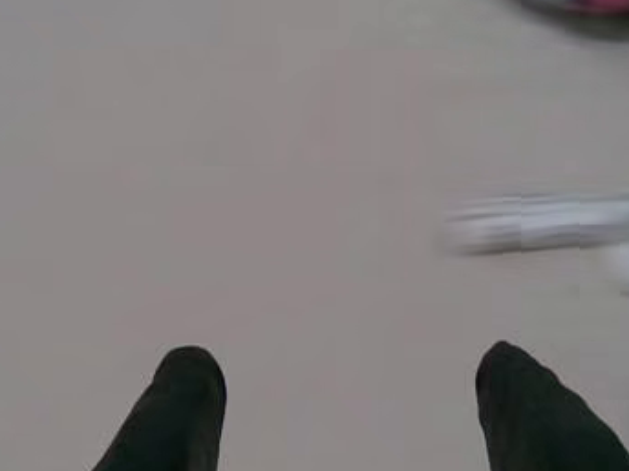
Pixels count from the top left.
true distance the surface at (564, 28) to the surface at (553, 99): 71 millimetres.
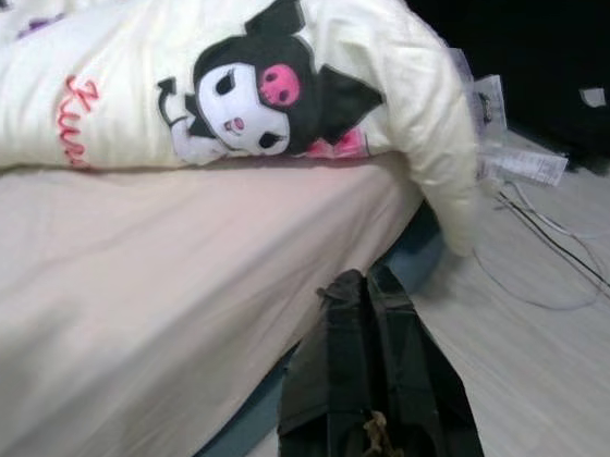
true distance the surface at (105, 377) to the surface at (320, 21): 381 millimetres.
